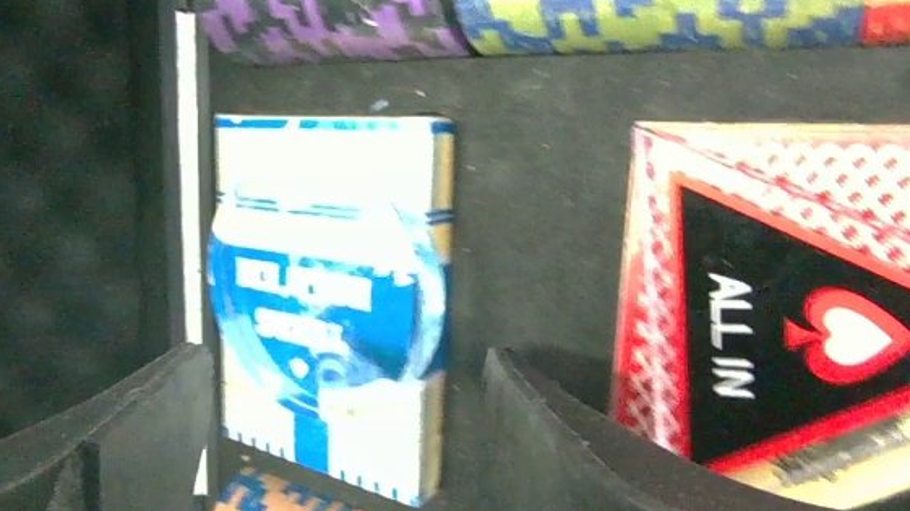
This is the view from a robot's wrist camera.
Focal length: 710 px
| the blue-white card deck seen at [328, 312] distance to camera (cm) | 17.1 |
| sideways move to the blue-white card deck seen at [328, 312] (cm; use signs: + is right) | -0.5 |
